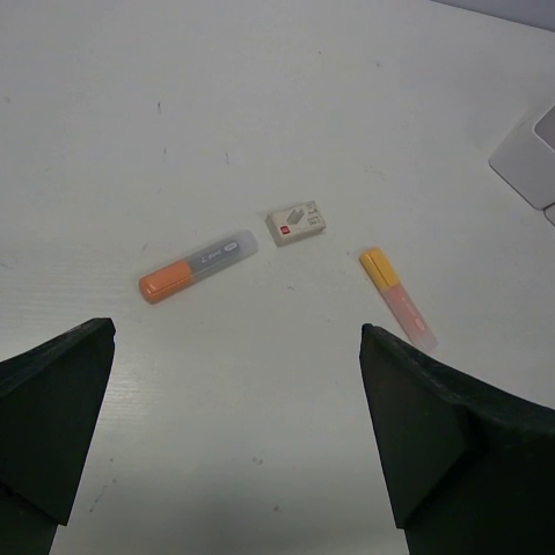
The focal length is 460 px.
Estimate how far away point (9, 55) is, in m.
0.44
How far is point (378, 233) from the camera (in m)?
0.49
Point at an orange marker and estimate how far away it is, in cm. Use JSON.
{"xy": [238, 247], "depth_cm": 43.0}
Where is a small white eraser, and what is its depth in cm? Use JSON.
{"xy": [300, 221], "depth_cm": 45.1}
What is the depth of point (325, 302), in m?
0.45
